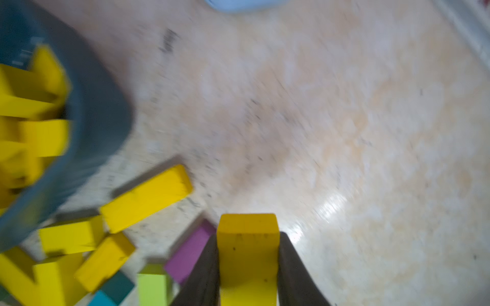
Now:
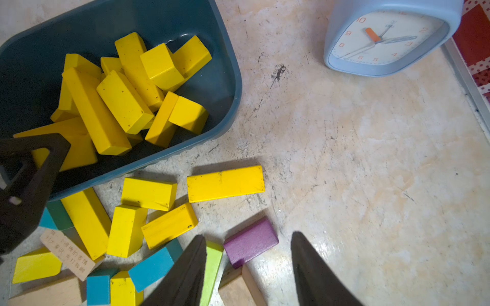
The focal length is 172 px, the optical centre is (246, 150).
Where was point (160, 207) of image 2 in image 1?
[85, 248]
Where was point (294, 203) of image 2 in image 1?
[231, 194]
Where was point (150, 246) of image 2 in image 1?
[91, 290]
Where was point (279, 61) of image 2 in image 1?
[163, 26]
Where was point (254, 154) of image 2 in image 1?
[171, 154]
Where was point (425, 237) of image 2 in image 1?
[394, 184]
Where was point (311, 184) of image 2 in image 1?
[245, 166]
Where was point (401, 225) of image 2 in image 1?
[363, 179]
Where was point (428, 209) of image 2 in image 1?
[393, 148]
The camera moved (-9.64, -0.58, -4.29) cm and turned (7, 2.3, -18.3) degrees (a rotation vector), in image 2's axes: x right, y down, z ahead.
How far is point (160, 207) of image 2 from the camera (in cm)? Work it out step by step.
Match in image 1: (85, 248)
Lens distortion: small, but non-square pixels can throw off triangulation
Depth by eye ≈ 20.3 cm
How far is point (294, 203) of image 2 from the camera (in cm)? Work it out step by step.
Match in image 1: (231, 194)
Lens distortion: small
Corrected for the turn = (231, 194) rotated by (-7, -2.3, 18.3) degrees = (206, 209)
Disparity in x = 206 - 294 = -88 px
Pixels from centre = 206 - 246 = -40 px
Depth = (focal length × move right - pixels from centre × move ahead) / disparity = (172 × (-9.64) - (-40) × (-4.29)) / (-88) = (-1658.08 - 171.6) / (-88) = -1829.68 / (-88) = 20.8 cm
